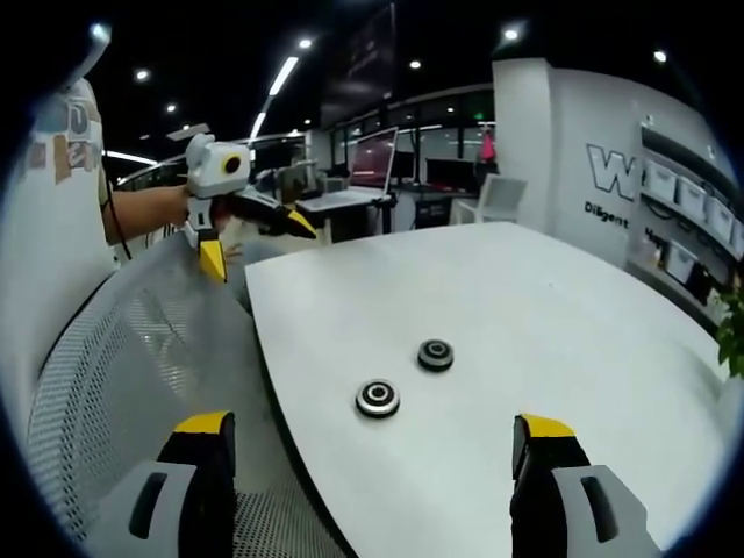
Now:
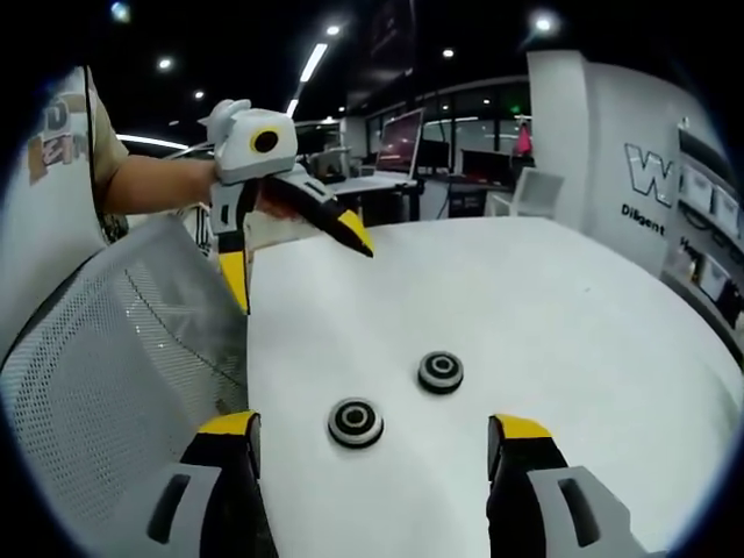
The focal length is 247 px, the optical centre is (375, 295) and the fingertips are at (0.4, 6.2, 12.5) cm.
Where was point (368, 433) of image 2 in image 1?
[390, 404]
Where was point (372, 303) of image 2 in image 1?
[365, 305]
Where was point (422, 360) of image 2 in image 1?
[421, 346]
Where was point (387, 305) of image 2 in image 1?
[379, 305]
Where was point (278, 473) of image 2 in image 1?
[313, 446]
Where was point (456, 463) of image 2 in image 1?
[460, 422]
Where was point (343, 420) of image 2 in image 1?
[369, 395]
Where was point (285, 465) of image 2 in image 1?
[321, 440]
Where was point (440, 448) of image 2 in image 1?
[445, 412]
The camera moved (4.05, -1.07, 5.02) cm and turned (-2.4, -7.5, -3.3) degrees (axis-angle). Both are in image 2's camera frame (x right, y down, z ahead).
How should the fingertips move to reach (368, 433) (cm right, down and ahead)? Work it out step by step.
Same point in image 1: (390, 404)
Lens distortion: large, but it mostly cancels out here
Corrected for the turn = (390, 404) rotated by (2.4, 7.5, 3.3) degrees = (416, 395)
Disparity in x = 416 - 368 = 48 px
Pixels from centre = 416 - 375 = 41 px
Depth = (focal length * move right - pixels from centre * move ahead) / disparity = (247 * 4.05 - 41 * 5.02) / 48 = (1000.35 - 205.82) / 48 = 794.53 / 48 = 16.6 cm
Right of the camera: about -0.5 cm
Down from the camera: about 10.4 cm
Offset = (right, down, depth) - fingertips = (-0.5, 10.4, 16.6) - (0.4, 6.2, 12.5) = (-0.9, 4.2, 4.1) cm
Between the fingers? no
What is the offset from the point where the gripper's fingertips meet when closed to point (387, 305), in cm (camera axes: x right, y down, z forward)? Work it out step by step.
Same point in image 1: (379, 305)
Lens distortion: small
Corrected for the turn = (379, 305) rotated by (2.4, 7.5, 3.3) degrees = (411, 296)
Disparity in x = 411 - 387 = 24 px
Pixels from centre = 411 - 375 = 36 px
Depth = (focal length * move right - pixels from centre * move ahead) / disparity = (247 * 4.05 - 36 * 5.02) / 24 = (1000.35 - 180.72) / 24 = 819.63 / 24 = 34.2 cm
Right of the camera = (x - centre x) * depth / focal length = (387 - 375) * 34.2 / 247 = 1.7 cm
Down from the camera = (y - centre y) * depth / focal length = (305 - 295) * 34.2 / 247 = 1.4 cm
Offset = (right, down, depth) - fingertips = (1.7, 1.4, 34.2) - (0.4, 6.2, 12.5) = (1.3, -4.8, 21.7) cm
Between the fingers? no
